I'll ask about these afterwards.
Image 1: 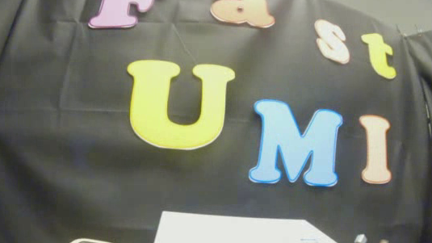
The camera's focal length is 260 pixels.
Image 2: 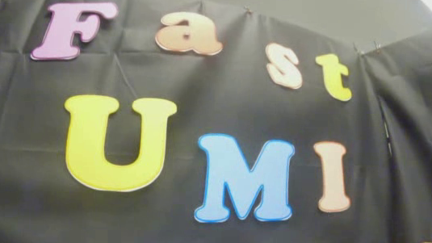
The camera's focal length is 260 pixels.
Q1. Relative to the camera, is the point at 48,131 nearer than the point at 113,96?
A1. yes

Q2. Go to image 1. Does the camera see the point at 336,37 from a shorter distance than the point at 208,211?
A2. no

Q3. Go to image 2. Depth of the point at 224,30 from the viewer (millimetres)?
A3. Estimated at 1040 millimeters.

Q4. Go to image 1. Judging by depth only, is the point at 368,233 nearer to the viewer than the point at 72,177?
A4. no

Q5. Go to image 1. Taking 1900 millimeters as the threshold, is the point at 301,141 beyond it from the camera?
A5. no

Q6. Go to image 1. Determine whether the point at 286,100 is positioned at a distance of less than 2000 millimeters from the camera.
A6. yes

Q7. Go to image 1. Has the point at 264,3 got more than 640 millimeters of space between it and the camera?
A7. yes

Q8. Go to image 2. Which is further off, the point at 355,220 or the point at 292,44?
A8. The point at 292,44 sits farther back.

